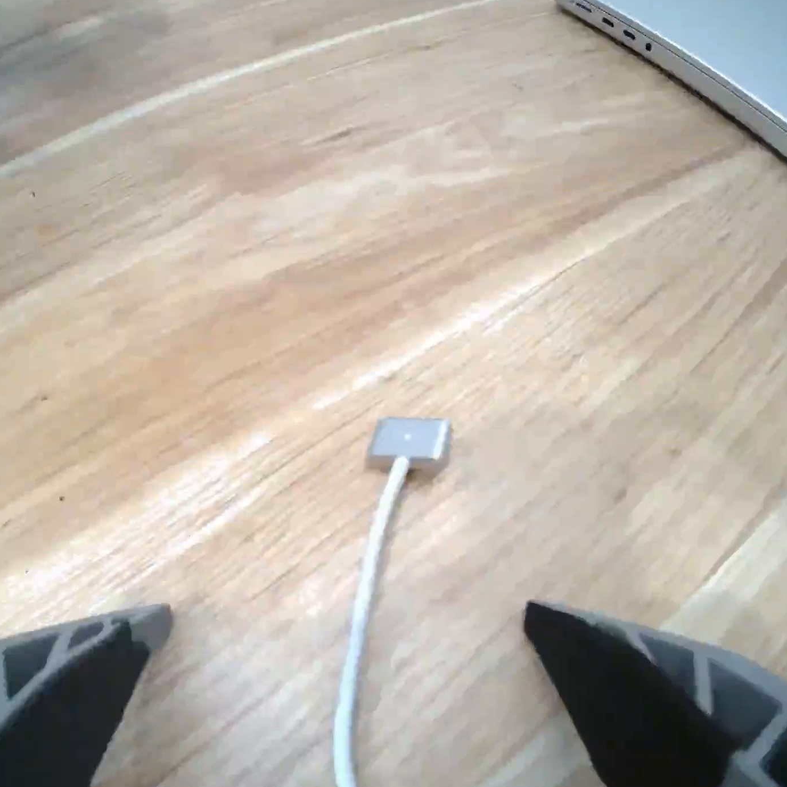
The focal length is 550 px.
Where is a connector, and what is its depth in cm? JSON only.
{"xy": [421, 438], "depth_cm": 13.2}
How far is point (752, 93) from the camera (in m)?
0.197
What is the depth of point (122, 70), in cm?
23.7
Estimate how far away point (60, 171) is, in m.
0.200
